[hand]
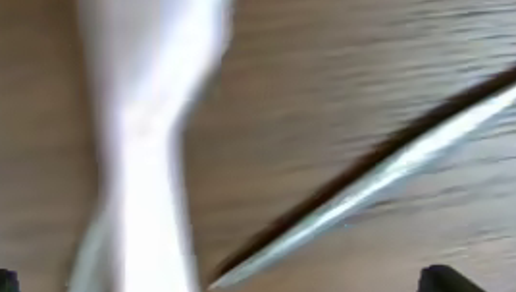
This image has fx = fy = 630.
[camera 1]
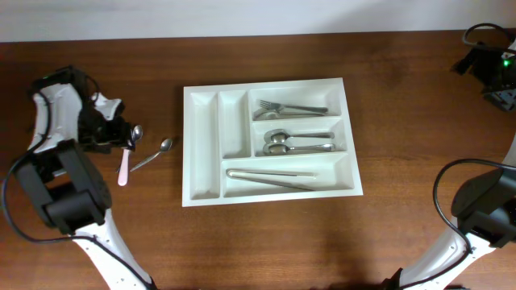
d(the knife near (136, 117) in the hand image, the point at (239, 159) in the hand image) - 0.03 m.
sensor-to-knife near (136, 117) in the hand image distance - 0.12 m.
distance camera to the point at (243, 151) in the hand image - 0.14 m.
